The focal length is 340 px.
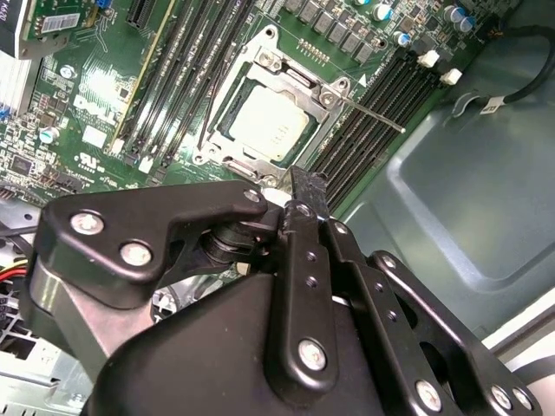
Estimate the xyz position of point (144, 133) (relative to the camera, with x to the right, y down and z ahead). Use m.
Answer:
(-0.087, -0.048, 0.225)

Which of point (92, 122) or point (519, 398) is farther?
point (92, 122)

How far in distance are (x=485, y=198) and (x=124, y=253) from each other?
0.175m

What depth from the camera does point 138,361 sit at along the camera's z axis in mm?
54

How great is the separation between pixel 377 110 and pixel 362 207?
72 mm

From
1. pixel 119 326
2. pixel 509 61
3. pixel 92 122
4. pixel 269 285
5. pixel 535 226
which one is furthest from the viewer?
pixel 92 122

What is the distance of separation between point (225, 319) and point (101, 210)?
0.119ft

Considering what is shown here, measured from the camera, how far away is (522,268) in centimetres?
14.3

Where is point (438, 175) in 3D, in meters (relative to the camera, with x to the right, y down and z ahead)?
(0.100, -0.019, 0.211)

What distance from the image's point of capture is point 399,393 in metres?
0.066

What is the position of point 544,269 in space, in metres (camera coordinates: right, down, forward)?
(0.105, 0.025, 0.133)

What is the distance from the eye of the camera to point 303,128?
0.748 feet

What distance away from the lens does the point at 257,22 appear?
199mm

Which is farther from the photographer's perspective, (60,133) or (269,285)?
(60,133)

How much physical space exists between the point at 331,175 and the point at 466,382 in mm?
183

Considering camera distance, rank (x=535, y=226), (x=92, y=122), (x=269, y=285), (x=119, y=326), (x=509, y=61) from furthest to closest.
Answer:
(x=92, y=122) > (x=509, y=61) > (x=535, y=226) > (x=269, y=285) > (x=119, y=326)

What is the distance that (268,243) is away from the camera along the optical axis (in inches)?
4.57

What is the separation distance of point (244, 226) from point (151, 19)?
0.507 ft

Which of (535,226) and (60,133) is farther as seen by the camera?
(60,133)

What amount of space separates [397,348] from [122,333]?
0.057m

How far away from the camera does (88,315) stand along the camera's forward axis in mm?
64

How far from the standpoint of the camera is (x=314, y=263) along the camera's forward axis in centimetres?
9.2

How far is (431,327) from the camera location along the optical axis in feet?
0.332
